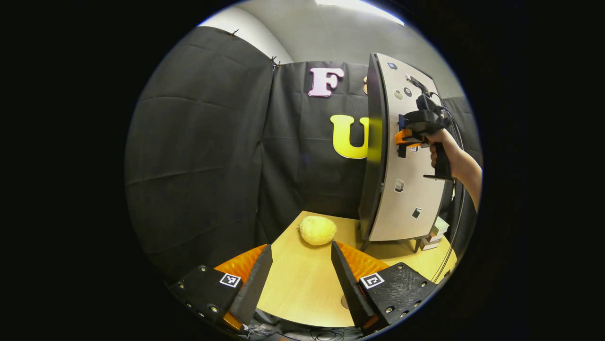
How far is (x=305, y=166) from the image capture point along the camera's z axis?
1004 millimetres

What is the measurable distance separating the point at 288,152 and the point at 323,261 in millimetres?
792

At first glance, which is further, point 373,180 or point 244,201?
point 244,201

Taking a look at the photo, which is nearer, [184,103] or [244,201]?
[184,103]

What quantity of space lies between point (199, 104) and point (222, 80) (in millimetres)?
236

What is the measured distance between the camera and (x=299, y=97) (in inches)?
38.34

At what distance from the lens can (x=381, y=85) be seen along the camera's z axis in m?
0.39

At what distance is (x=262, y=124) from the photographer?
1054 mm

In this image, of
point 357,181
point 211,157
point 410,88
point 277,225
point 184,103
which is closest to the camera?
point 410,88

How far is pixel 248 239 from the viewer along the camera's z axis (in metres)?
1.05

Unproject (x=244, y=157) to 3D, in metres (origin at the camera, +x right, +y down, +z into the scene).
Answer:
(-0.389, -0.116, 0.955)

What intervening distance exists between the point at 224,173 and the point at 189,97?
548mm

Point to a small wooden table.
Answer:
(302, 289)

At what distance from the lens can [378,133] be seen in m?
0.47

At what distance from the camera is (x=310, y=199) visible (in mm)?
1016

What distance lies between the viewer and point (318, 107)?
0.94 m

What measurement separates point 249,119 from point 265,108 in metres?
0.20

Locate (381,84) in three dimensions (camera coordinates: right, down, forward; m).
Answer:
(0.277, -0.354, 0.388)
